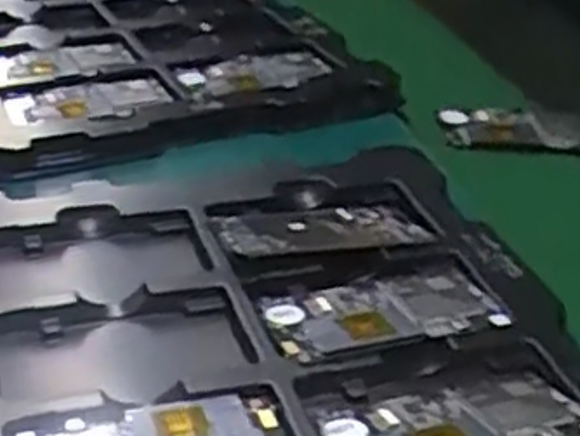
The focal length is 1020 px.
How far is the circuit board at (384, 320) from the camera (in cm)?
55.6
